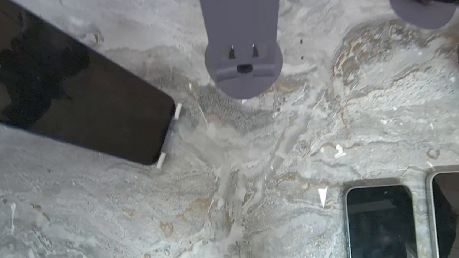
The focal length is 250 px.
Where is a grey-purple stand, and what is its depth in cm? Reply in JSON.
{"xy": [238, 3], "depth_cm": 18.2}
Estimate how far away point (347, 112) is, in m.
0.280
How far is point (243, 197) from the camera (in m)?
0.268
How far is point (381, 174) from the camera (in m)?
0.274
